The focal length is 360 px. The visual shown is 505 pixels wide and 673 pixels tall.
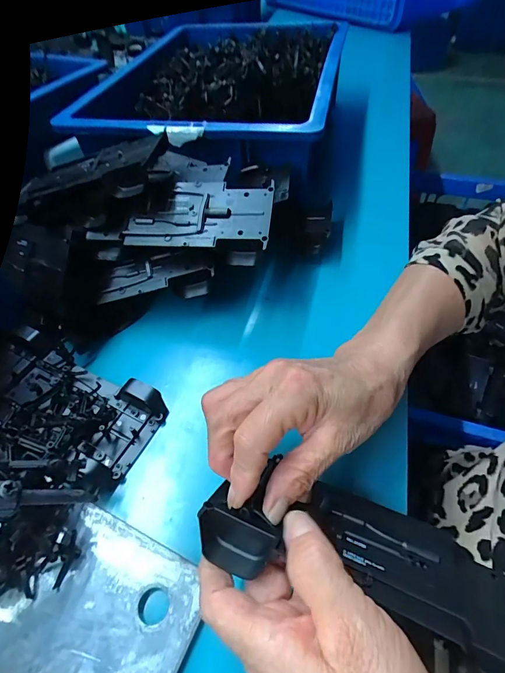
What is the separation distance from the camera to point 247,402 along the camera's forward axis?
202 millimetres

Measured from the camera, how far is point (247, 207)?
1.052ft

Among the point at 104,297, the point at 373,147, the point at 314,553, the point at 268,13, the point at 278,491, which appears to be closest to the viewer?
the point at 314,553

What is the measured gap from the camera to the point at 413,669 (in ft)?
0.461

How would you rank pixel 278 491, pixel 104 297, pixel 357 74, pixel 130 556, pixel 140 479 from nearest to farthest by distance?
pixel 278 491
pixel 130 556
pixel 140 479
pixel 104 297
pixel 357 74

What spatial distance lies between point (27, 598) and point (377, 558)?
0.207 meters

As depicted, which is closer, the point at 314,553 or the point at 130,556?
the point at 314,553

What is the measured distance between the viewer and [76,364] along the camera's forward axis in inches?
13.15

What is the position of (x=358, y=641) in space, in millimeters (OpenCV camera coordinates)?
(41, 118, 141)

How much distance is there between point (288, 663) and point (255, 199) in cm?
30.7

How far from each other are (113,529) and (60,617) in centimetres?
5.1

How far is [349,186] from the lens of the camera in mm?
971

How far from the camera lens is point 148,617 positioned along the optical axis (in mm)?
213

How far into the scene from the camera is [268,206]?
318 millimetres

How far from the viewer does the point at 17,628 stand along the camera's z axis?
212 millimetres

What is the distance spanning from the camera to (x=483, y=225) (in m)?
0.297

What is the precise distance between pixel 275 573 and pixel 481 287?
9.80 inches

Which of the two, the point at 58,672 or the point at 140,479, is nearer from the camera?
the point at 58,672

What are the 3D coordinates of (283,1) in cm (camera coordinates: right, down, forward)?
(10.8, -117.9, 128.3)

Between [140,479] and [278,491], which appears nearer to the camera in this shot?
[278,491]

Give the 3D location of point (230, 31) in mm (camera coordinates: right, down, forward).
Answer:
(-39, -527, 629)

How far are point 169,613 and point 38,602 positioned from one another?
8.0cm

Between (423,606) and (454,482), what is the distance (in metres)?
0.190
